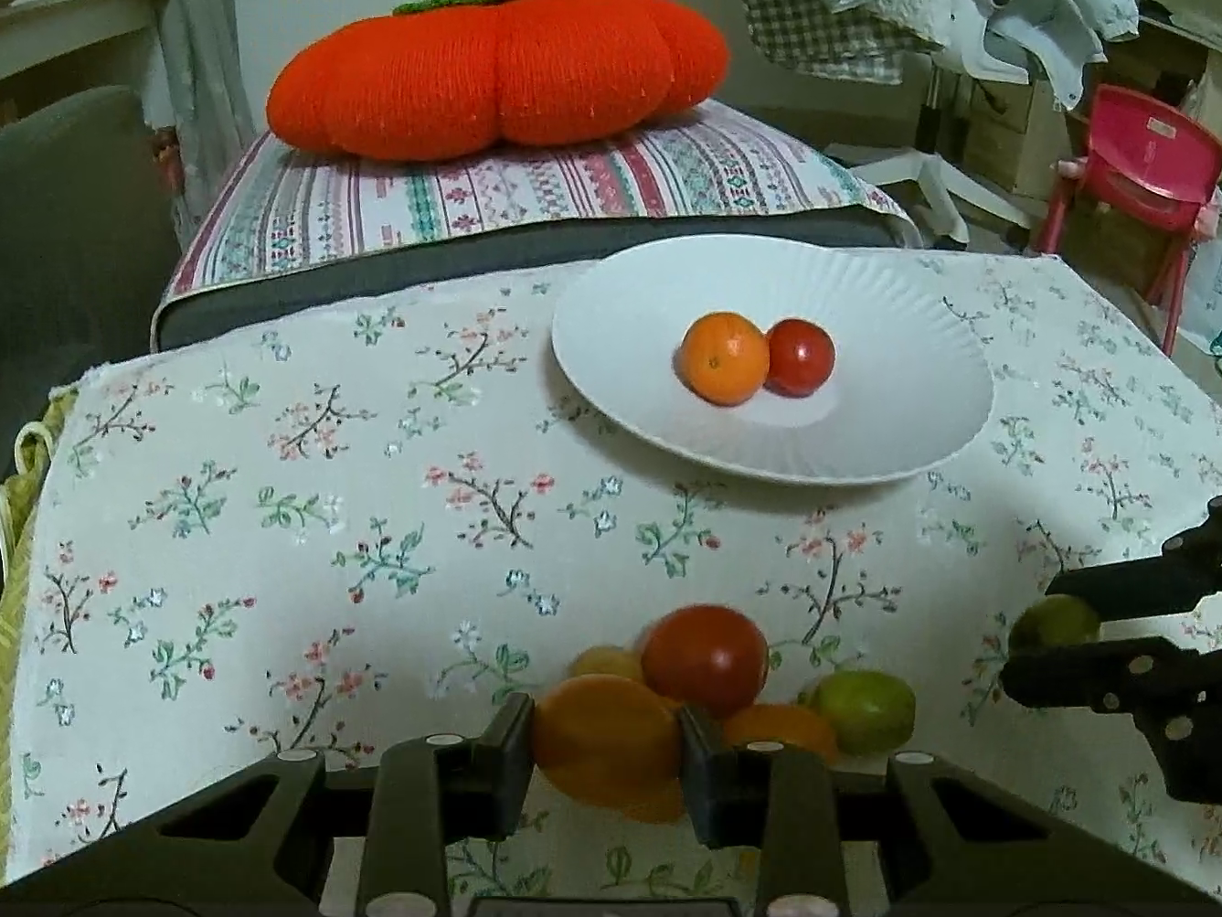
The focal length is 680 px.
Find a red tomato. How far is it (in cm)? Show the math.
Pixel: (705, 659)
Endpoints: (646, 632), (765, 679)
Apparent size = √((765 − 646)² + (679 − 632)²) = 128 px
True size ≈ 4.0 cm
Depth = focal length × true size / apparent size = 680 × 4.0 / 128 = 21.2 cm
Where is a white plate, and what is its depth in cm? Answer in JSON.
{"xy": [897, 407], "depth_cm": 29.6}
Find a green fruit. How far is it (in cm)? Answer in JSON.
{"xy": [866, 709], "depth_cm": 19.6}
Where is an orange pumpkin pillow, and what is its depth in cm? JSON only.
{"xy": [499, 72], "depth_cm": 34.6}
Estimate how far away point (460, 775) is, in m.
0.11
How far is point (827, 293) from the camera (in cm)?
34.9
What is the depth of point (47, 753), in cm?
18.9
